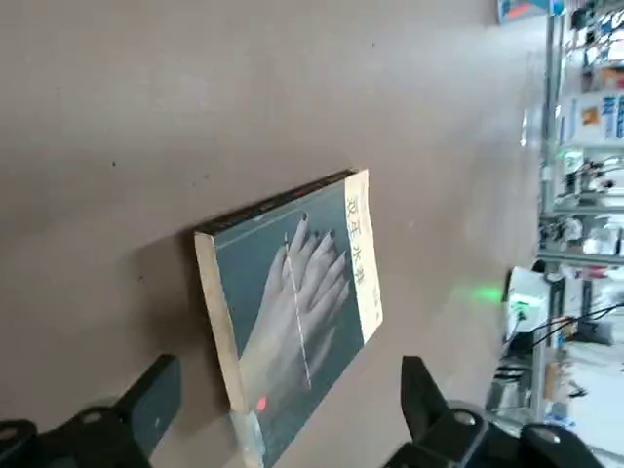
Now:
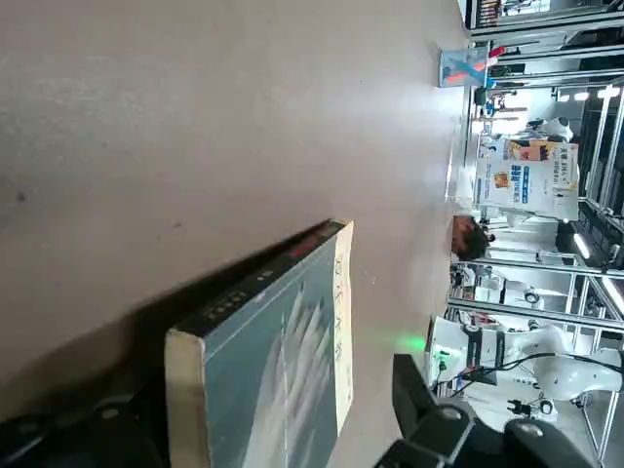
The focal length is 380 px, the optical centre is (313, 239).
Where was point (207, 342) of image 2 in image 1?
[215, 238]
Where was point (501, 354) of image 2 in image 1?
[587, 302]
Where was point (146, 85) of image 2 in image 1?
[175, 89]
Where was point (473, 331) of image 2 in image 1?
[555, 281]
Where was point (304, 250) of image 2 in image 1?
[308, 190]
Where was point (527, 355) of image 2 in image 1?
[618, 303]
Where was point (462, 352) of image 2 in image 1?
[543, 302]
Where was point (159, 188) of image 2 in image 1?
[191, 153]
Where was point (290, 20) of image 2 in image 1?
[285, 14]
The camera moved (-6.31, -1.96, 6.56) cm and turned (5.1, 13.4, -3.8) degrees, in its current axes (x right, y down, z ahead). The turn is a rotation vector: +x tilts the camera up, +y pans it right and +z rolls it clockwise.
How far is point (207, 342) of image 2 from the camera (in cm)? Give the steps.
Same point in image 1: (215, 238)
Lens distortion: small
Corrected for the turn = (215, 238) rotated by (-5.1, -13.4, 3.8) degrees = (111, 263)
Parallax in x = 111 - 207 = -96 px
Pixels from centre = 111 - 313 = -202 px
Depth = (focal length * move right - pixels from centre * move ahead) / parallax = (380 * (-6.31) - (-202) * 6.56) / (-96) = (-2397.8 - (-1325.12)) / (-96) = -1072.68 / (-96) = 11.2 cm
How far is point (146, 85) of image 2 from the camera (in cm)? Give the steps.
Same point in image 1: (175, 89)
Lens distortion: small
Corrected for the turn = (175, 89) rotated by (-5.1, -13.4, 3.8) degrees = (81, 99)
Parallax in x = 81 - 146 = -65 px
Pixels from centre = 81 - 313 = -232 px
Depth = (focal length * move right - pixels from centre * move ahead) / parallax = (380 * (-6.31) - (-232) * 6.56) / (-65) = (-2397.8 - (-1521.92)) / (-65) = -875.88 / (-65) = 13.5 cm
